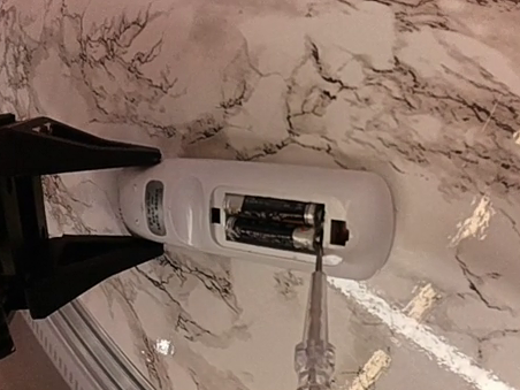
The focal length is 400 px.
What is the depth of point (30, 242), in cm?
17.5
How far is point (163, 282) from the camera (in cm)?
23.8
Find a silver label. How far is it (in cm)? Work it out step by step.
Position in the image: (154, 189)
Edge pixels: (153, 181), (156, 235)
Apparent size = √((156 − 153)² + (235 − 181)²) = 54 px
True size ≈ 2.6 cm
Depth = focal length × true size / apparent size = 400 × 2.6 / 54 = 19.3 cm
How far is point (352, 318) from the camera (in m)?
0.177
